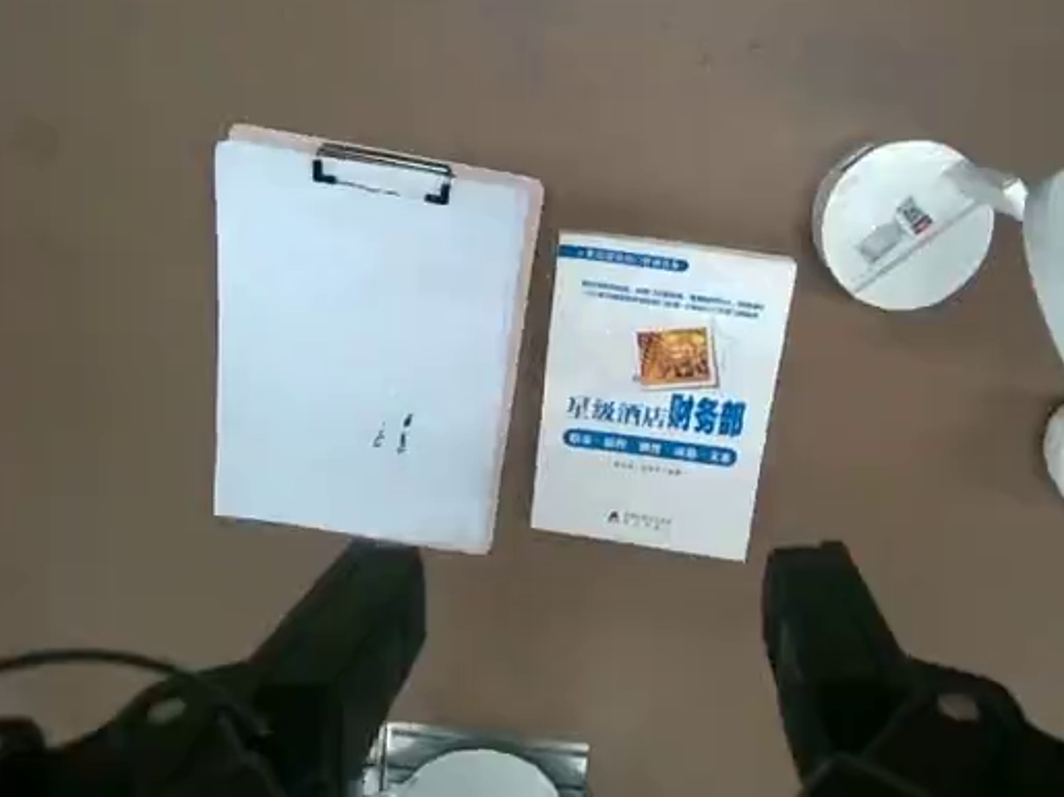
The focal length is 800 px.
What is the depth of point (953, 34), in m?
0.541
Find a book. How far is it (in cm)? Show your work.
Location: (669, 330)
Edges: (547, 378), (771, 410)
Apparent size = √((771 - 547)² + (410 - 378)²) = 226 px
Physical size ≈ 16.9 cm
Distance from the camera = focal length · physical size / apparent size = 800 · 16.9 / 226 = 59.8 cm
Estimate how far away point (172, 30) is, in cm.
54.0
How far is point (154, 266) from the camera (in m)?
0.587
